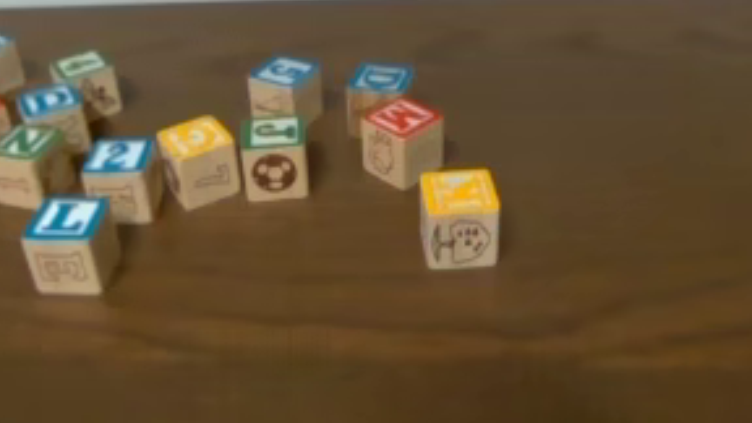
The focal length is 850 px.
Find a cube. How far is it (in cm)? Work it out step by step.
Location: (69, 238)
Edges: (71, 197), (71, 293)
Apparent size = 293 - 197 = 96 px
Physical size ≈ 4.1 cm
Distance = focal length · physical size / apparent size = 850 · 4.1 / 96 = 36.3 cm
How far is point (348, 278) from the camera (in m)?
0.361
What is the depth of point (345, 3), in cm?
61.4
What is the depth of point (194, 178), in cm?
40.1
